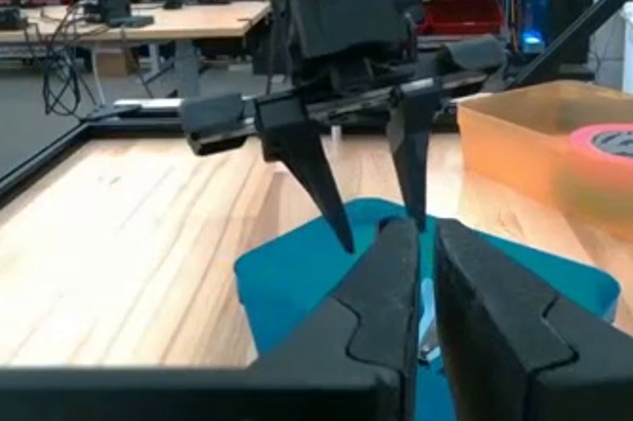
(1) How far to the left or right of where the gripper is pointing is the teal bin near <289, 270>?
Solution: Around 6.2 cm to the left.
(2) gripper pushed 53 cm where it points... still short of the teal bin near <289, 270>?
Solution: No
